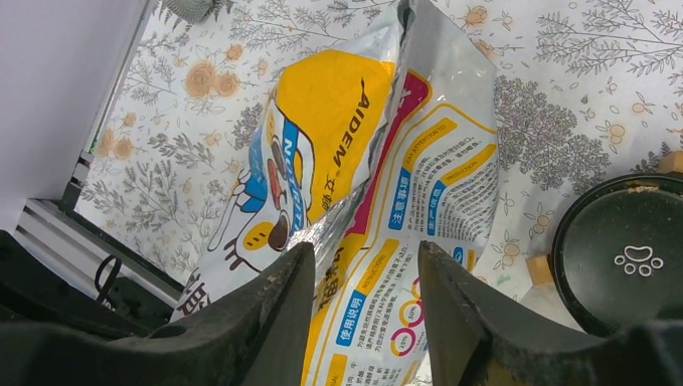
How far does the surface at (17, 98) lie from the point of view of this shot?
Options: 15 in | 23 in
23 in
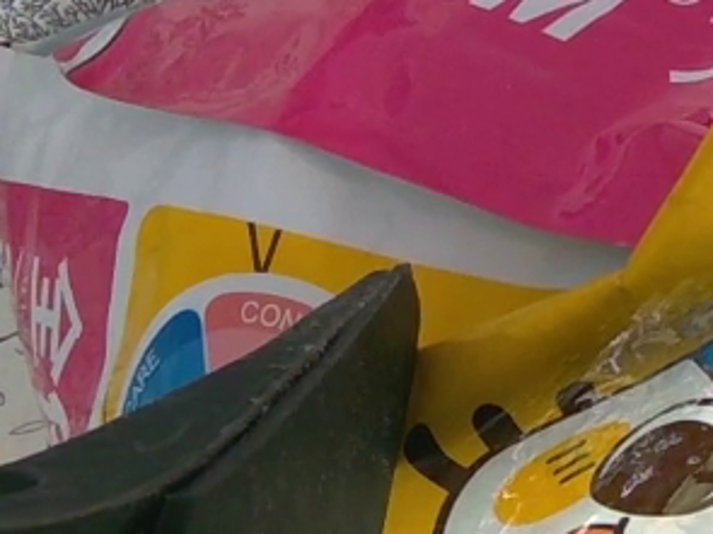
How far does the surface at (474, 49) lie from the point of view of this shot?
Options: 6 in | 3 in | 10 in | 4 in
6 in
